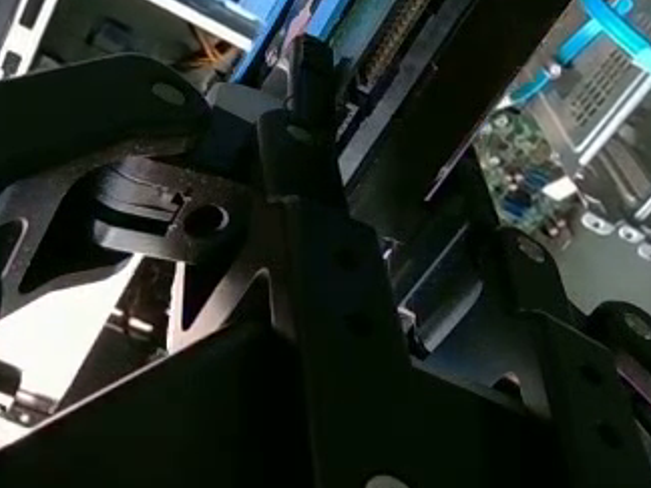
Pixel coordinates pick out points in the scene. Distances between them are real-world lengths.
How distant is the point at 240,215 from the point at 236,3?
0.200 m

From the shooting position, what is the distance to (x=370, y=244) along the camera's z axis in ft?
0.326

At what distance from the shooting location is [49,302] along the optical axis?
39.3 cm

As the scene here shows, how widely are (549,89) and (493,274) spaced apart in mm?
322

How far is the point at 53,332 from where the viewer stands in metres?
0.404

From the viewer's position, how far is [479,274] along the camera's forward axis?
131mm

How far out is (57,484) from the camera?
63 millimetres

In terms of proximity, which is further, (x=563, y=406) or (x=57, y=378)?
(x=57, y=378)

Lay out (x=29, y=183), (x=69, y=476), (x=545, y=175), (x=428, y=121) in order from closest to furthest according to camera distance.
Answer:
(x=69, y=476), (x=29, y=183), (x=428, y=121), (x=545, y=175)

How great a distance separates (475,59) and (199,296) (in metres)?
0.060

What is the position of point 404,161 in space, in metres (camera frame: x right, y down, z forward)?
(0.014, -0.015, 0.142)

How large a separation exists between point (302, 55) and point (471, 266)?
0.156ft

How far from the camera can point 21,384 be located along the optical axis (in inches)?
16.72

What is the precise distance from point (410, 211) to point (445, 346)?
1.05 inches

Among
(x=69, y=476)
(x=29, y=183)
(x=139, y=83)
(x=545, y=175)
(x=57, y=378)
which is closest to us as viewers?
(x=69, y=476)

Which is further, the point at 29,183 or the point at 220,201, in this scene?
the point at 220,201

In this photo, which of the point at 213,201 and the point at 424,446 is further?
the point at 213,201

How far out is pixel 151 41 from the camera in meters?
0.471

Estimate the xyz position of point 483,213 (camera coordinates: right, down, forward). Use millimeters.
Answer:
(28, -5, 141)

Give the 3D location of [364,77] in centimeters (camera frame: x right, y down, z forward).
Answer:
(0.7, -3.0, 14.1)

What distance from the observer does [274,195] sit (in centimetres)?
10.6

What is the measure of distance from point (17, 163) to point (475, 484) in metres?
0.058

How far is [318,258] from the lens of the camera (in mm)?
92
